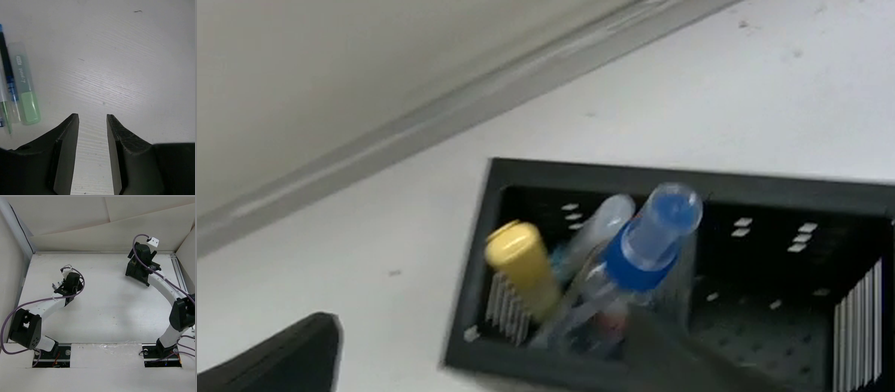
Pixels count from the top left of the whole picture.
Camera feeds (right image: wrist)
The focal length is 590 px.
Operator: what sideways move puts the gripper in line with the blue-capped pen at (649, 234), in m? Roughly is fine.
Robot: Estimate: 0.06 m right.
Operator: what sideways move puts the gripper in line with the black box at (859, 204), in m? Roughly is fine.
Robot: Estimate: 0.15 m right.
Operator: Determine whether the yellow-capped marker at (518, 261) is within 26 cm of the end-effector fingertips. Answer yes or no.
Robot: yes
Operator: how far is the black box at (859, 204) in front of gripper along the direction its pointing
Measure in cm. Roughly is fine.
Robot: Close to 8 cm.
